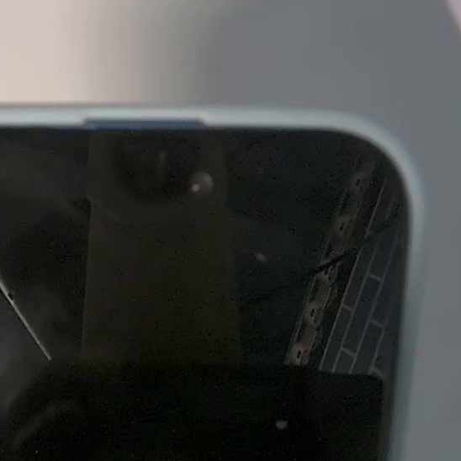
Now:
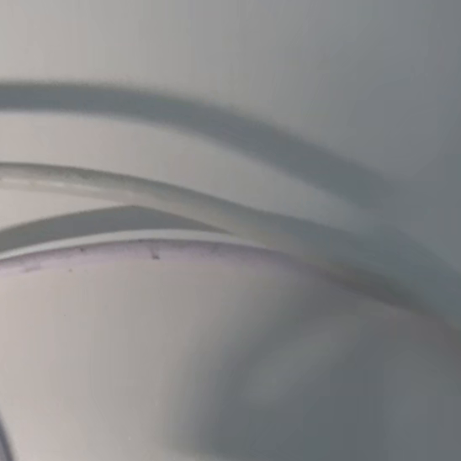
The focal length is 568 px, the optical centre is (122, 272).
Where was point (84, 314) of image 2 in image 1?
out of view
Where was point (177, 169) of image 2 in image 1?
out of view
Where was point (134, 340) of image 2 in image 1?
out of view
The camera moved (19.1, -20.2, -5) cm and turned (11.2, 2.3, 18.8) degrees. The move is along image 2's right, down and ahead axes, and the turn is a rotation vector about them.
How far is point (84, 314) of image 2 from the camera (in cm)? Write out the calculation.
Match in image 1: out of view, so can't triangulate
Depth by eye ≈ 12.7 cm
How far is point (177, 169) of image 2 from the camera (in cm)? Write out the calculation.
Match in image 1: out of view, so can't triangulate
Depth by eye ≈ 12.1 cm
